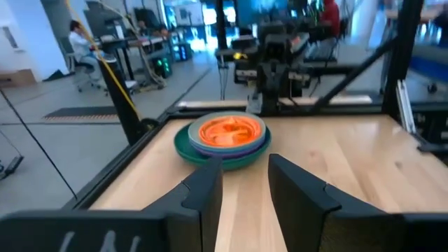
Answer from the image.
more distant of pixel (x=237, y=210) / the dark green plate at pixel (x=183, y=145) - The dark green plate at pixel (x=183, y=145).
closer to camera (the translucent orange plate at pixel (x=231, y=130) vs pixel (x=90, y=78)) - The translucent orange plate at pixel (x=231, y=130).
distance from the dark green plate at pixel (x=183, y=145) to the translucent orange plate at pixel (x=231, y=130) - 13.1 cm.
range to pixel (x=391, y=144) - 54.6 cm.
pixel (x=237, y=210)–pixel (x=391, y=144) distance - 41.6 cm.
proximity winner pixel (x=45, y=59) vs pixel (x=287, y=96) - Pixel (x=287, y=96).
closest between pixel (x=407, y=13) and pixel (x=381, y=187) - Pixel (x=381, y=187).
